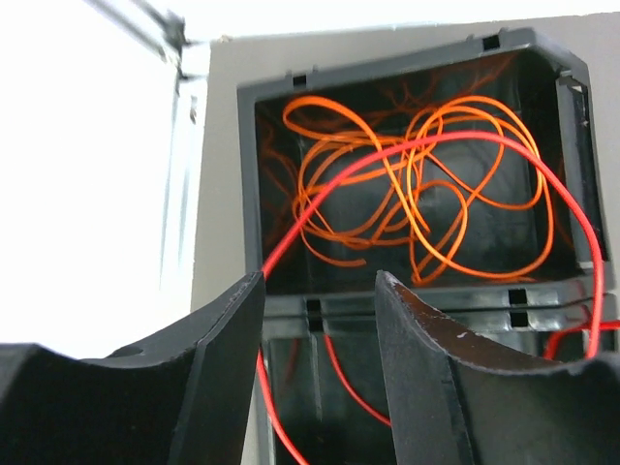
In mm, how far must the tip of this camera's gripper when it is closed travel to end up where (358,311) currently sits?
36

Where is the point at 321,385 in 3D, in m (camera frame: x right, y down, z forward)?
(0.004, 0.103, 0.256)

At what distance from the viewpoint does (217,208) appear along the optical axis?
0.287 m

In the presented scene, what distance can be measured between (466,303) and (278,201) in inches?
4.50

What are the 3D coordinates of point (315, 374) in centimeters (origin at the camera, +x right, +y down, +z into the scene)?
(0.0, 9.6, 25.7)

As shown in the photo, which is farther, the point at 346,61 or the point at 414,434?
the point at 346,61

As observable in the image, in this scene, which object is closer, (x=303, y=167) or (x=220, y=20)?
(x=303, y=167)

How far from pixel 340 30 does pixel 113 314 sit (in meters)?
0.289

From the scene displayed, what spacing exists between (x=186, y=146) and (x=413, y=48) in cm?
19.5

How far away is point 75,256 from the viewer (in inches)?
10.93

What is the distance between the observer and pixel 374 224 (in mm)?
251

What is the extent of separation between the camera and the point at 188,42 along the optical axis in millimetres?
319

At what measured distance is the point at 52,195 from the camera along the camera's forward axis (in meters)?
0.258

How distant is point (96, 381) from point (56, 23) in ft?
0.978

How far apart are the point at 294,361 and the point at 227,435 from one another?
0.420 ft

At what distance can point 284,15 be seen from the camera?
0.957 feet

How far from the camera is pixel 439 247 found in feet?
0.779

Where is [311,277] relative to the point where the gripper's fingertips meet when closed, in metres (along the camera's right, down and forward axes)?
(-0.003, 0.011, 0.111)

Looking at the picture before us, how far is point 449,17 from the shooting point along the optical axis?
25.3cm

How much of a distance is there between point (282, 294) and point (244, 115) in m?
0.094

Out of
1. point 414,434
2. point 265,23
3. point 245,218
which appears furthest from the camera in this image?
point 265,23

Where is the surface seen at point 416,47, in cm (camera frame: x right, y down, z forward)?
(6.7, -12.3, 25.0)

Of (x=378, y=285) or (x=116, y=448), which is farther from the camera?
(x=378, y=285)

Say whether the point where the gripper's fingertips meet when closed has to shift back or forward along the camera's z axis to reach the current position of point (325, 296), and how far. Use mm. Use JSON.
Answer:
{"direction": "forward", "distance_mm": 31}

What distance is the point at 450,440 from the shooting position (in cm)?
6.7

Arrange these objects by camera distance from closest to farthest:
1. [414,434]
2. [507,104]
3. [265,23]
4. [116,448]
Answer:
[116,448], [414,434], [507,104], [265,23]

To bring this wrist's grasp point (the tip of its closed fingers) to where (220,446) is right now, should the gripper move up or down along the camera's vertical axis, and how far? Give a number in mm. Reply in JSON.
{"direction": "down", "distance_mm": 32}
